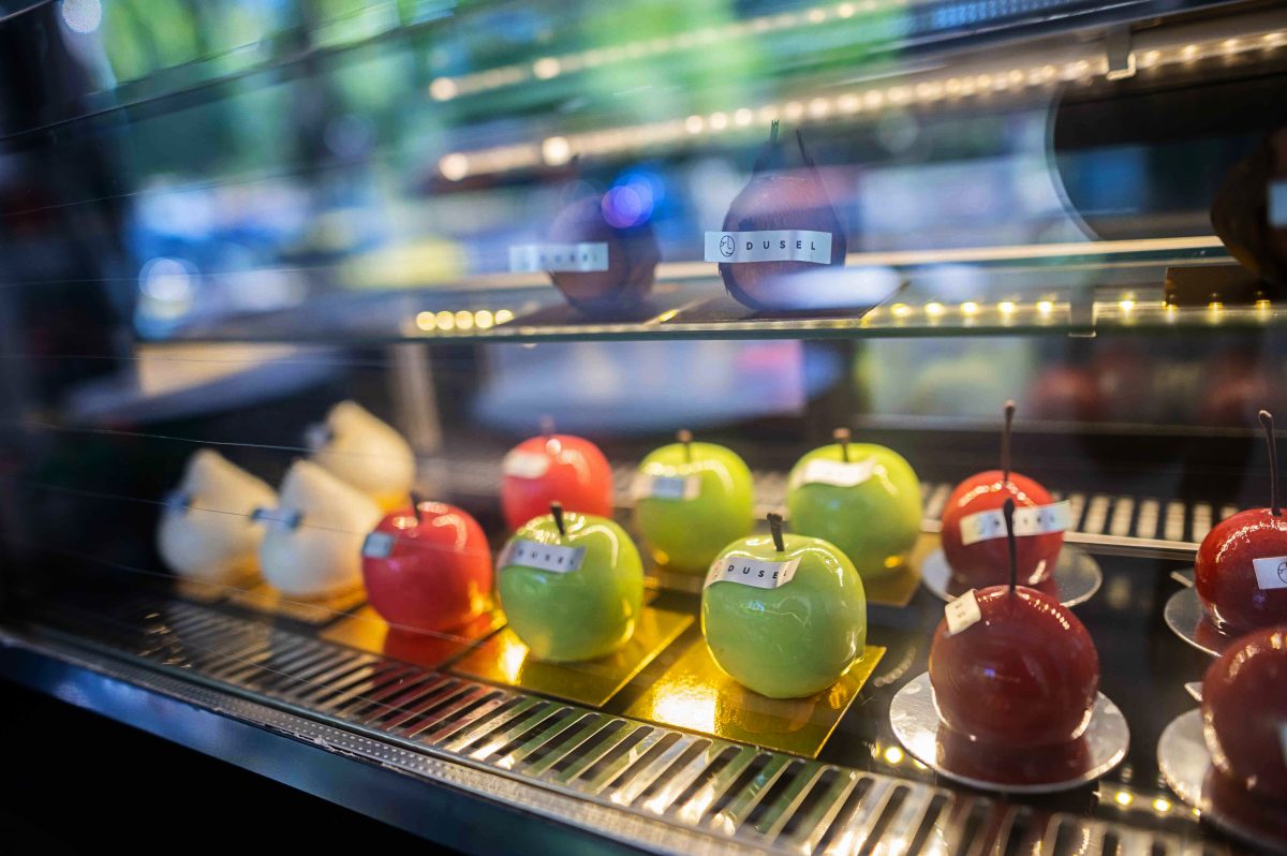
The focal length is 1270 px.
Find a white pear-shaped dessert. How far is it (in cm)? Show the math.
Pixel: (315, 534)
Endpoints: (302, 599), (328, 472)
Size in the image = √((328 − 302)² + (599 − 472)²) = 130 px
True size ≈ 6.7 cm
Depth = focal length × true size ÷ size in the image = 1270 × 6.7 ÷ 130 = 65.5 cm
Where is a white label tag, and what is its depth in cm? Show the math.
Pixel: (770, 246)
Endpoints: (707, 246), (830, 246)
Size in the image = 830 − 707 = 123 px
True size ≈ 5.0 cm
Depth = focal length × true size ÷ size in the image = 1270 × 5.0 ÷ 123 = 51.6 cm
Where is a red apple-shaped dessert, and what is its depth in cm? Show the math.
Pixel: (1015, 668)
Endpoints: (945, 614), (1083, 727)
Size in the image = √((1083 − 945)² + (727 − 614)²) = 178 px
True size ≈ 6.5 cm
Depth = focal length × true size ÷ size in the image = 1270 × 6.5 ÷ 178 = 46.4 cm
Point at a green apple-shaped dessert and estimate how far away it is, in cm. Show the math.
Pixel: (784, 613)
Endpoints: (731, 543), (836, 681)
Size in the image = √((836 − 731)² + (681 − 543)²) = 173 px
True size ≈ 6.9 cm
Depth = focal length × true size ÷ size in the image = 1270 × 6.9 ÷ 173 = 50.7 cm
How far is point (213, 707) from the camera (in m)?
0.575
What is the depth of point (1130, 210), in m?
0.664
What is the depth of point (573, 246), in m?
0.569
